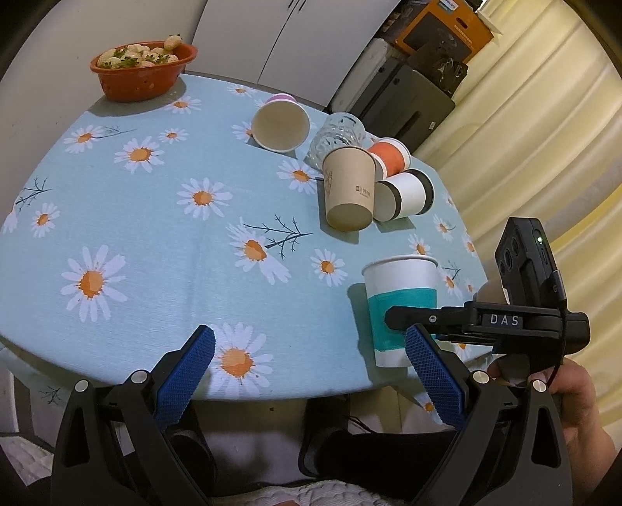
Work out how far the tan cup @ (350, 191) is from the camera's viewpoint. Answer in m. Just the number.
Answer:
0.239
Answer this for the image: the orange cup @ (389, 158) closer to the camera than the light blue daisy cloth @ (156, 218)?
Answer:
no
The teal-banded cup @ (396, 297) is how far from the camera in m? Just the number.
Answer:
0.182
